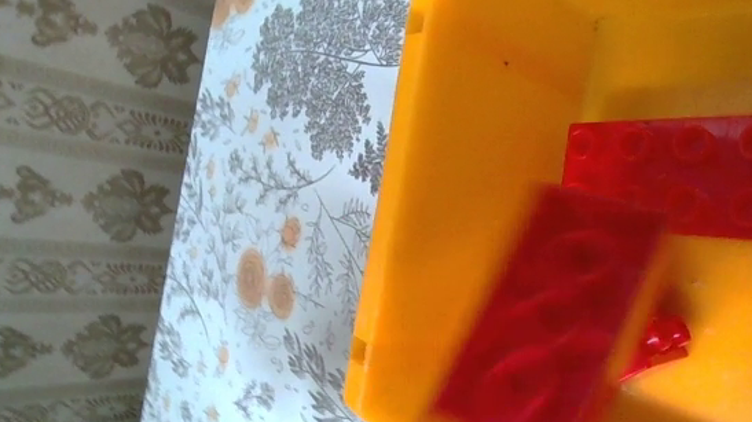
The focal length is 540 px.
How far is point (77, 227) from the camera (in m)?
0.462
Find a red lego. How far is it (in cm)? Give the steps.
Location: (732, 178)
Edges: (685, 233), (693, 118)
Apparent size = √((693 - 685)² + (233 - 118)²) = 115 px
Real size ≈ 3.0 cm
Distance from the camera = focal length · real size / apparent size = 540 · 3.0 / 115 = 14.1 cm
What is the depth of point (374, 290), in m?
0.145
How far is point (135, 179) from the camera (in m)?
0.480
